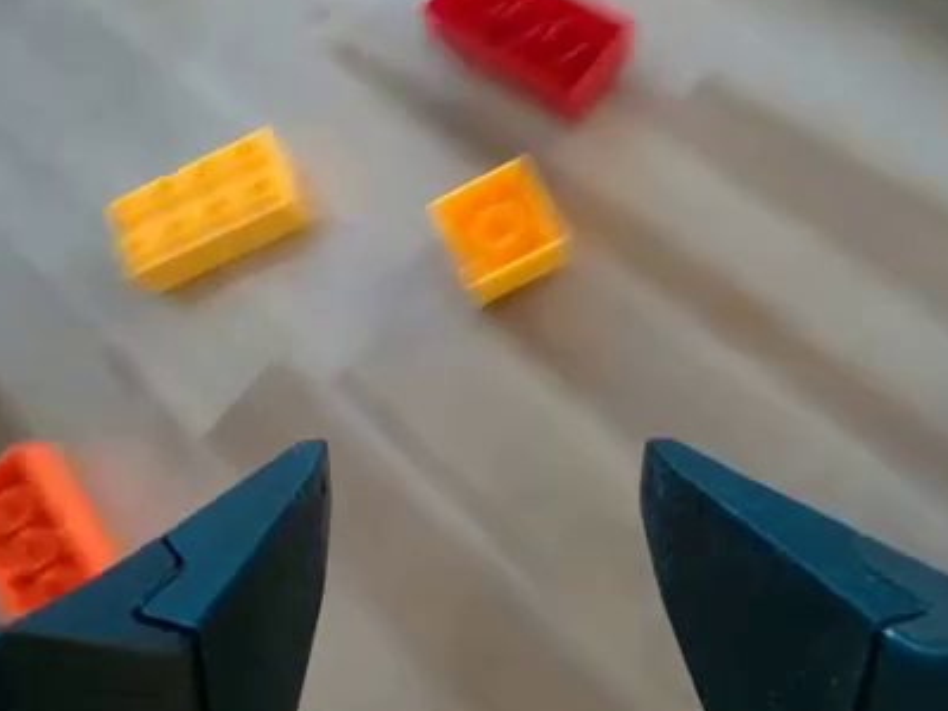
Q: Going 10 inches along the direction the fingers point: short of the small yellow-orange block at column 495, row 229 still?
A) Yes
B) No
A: B
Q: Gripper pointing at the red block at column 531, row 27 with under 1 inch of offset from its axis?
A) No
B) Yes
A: A
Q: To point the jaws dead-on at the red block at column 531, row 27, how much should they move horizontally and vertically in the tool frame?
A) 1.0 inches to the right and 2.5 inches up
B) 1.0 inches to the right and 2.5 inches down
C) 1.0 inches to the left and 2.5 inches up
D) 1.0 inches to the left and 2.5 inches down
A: A
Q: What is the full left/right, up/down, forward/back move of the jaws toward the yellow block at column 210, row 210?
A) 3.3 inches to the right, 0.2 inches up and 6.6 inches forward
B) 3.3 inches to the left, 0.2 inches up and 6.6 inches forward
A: B
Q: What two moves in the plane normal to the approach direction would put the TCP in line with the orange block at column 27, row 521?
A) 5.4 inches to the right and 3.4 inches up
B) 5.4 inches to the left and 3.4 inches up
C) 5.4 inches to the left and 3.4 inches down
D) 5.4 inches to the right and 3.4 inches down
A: C
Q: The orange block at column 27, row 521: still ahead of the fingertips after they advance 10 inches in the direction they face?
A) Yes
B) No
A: B
